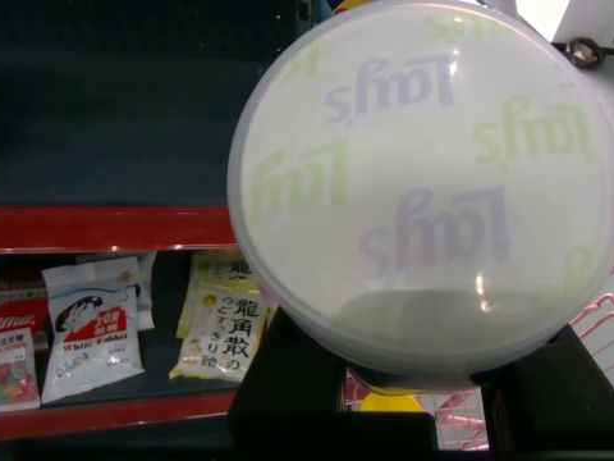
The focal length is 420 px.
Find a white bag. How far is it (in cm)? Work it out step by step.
Pixel: (95, 359)
Endpoints: (86, 265), (92, 389)
Size in the image = sqrt((92 - 86)^2 + (389 - 265)^2) = 124 px
Physical size: about 20.4 cm
Distance from the camera = focal length * physical size / size in the image = 420 * 20.4 / 124 = 69.1 cm
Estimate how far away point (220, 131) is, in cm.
45.2
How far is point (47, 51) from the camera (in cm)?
53.2
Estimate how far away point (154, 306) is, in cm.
74.2
